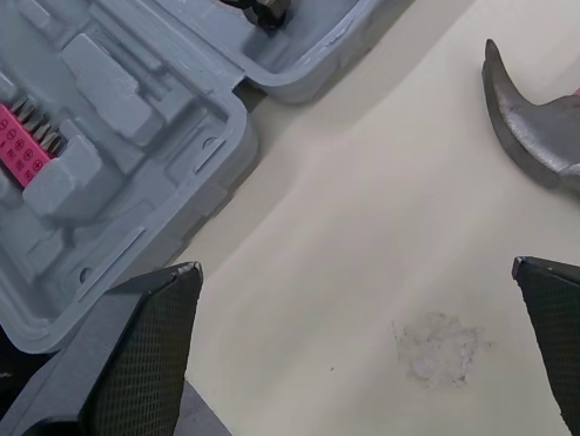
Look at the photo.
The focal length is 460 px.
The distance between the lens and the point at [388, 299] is 0.154 meters.
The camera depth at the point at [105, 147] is 0.196 meters.
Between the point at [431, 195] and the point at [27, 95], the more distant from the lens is the point at [27, 95].
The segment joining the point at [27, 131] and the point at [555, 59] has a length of 0.213 meters.
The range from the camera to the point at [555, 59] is 0.158 meters.
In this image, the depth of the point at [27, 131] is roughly 0.207 meters.
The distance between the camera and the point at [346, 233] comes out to 0.164 meters.
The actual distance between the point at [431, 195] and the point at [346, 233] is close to 0.032 meters.
